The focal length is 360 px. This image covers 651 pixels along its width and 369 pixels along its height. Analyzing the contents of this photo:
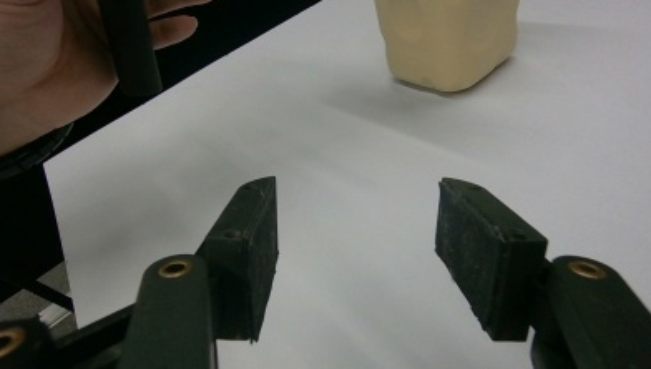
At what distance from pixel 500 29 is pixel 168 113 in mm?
337

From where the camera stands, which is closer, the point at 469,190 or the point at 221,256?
the point at 221,256

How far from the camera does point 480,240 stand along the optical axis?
0.08 meters

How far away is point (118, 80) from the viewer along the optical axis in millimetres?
215

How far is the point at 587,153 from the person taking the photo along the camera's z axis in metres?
0.19

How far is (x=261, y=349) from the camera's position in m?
0.17

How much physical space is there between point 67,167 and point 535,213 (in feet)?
1.42

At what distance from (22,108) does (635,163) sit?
316 mm

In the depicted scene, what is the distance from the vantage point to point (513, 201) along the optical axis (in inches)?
7.34

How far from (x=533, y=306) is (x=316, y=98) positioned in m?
0.28

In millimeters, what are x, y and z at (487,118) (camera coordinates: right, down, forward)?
(108, -44, 239)

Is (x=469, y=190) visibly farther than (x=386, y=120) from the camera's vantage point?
No

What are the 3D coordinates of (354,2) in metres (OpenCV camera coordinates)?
(0.040, -0.249, 0.490)

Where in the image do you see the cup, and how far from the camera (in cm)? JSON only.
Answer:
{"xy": [447, 34], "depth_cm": 23.2}

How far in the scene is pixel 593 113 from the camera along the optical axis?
213 millimetres

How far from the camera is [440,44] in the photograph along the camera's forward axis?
0.784 feet

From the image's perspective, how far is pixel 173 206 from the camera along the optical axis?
10.79 inches

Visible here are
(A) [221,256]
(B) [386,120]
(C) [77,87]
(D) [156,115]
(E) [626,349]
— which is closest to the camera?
(E) [626,349]
